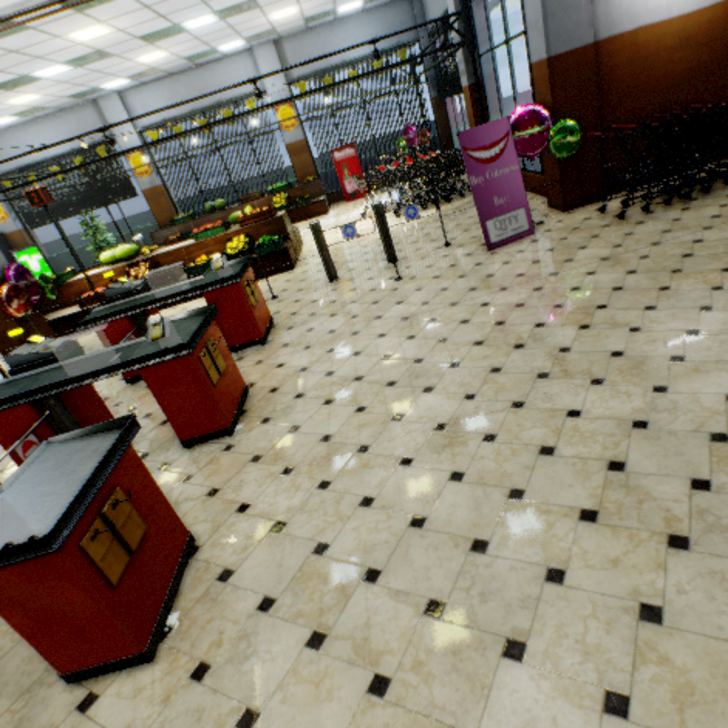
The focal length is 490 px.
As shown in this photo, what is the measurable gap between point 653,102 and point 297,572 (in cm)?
880

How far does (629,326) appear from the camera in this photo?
4.26 metres

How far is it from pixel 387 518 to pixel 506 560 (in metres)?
0.83

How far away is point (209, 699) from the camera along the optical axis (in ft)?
7.77

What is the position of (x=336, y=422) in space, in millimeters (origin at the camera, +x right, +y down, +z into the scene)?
(-231, 531, 4349)

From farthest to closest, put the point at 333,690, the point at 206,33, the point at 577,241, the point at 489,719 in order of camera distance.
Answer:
1. the point at 206,33
2. the point at 577,241
3. the point at 333,690
4. the point at 489,719

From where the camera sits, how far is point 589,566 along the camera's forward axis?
233 cm

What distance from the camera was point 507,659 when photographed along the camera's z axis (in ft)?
6.78

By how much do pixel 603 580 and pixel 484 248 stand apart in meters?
6.22

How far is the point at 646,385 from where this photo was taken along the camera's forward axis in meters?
3.46

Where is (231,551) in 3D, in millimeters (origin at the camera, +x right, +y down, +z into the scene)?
(-872, 1252, 3282)

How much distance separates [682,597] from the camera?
2.05 m

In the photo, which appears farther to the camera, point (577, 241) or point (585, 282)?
point (577, 241)

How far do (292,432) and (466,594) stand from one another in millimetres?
2387

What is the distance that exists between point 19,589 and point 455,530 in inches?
86.5

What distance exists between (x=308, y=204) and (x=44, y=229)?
128 ft

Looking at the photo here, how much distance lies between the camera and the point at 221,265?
20.0 ft

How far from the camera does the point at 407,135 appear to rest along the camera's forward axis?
16.5 meters

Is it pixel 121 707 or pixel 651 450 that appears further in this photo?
pixel 651 450

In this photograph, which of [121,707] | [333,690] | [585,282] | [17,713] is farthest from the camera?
[585,282]

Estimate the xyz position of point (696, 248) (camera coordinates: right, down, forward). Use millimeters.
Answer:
(3692, -1270, 5323)

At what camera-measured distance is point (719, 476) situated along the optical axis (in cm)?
255
